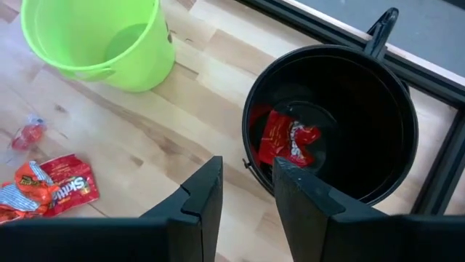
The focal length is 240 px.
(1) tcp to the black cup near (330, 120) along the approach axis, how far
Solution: Roughly 7.8 inches.
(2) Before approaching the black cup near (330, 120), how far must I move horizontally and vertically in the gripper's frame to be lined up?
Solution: To line the gripper up with the black cup near (330, 120) in its own frame, it should move 4.7 inches to the right and 1.6 inches down.
